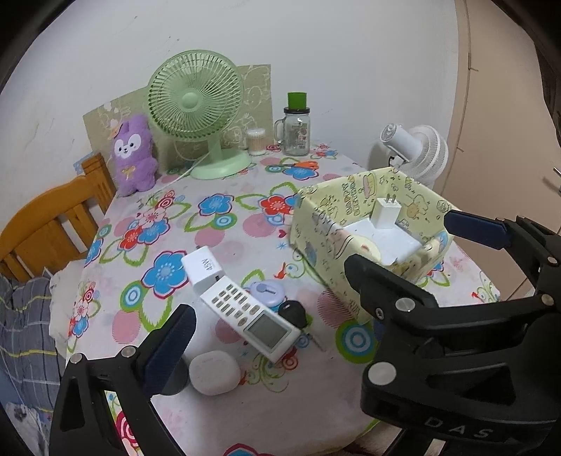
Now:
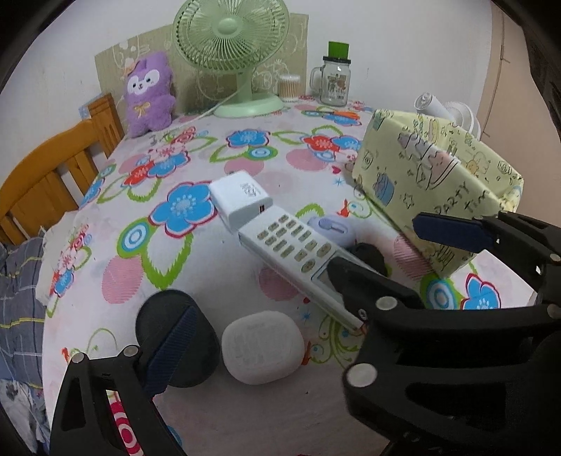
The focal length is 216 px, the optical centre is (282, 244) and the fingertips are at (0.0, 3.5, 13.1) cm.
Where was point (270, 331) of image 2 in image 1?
[216, 363]
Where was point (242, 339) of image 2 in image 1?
[199, 367]
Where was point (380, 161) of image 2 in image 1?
[305, 233]
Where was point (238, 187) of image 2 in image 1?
[200, 262]
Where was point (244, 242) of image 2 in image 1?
[204, 304]
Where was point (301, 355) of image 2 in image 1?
[238, 379]
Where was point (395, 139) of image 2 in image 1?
[310, 217]
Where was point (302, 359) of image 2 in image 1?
[239, 381]
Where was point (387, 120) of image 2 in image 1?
[305, 200]
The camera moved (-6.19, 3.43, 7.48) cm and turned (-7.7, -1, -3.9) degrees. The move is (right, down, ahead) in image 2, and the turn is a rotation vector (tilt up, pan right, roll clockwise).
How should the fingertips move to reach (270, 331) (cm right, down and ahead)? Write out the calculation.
Match in image 1: (216, 363)
Lens distortion: too large to triangulate
Depth ~ 12.5 cm
Right of the camera ~ -0.8 cm
Down from the camera ~ 5.3 cm
Offset = (right, down, depth) - fingertips = (-0.8, 5.3, 12.5) - (0.0, 3.5, 13.1) = (-0.8, 1.8, -0.6) cm
Between the fingers? maybe
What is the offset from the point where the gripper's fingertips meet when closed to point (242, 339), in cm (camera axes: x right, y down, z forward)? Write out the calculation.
Match in image 1: (199, 367)
Lens distortion: too large to triangulate
Depth ~ 12.1 cm
Right of the camera ~ -2.4 cm
Down from the camera ~ 5.7 cm
Offset = (right, down, depth) - fingertips = (-2.4, 5.7, 12.1) - (0.0, 3.5, 13.1) = (-2.4, 2.2, -1.0) cm
Between the fingers? no
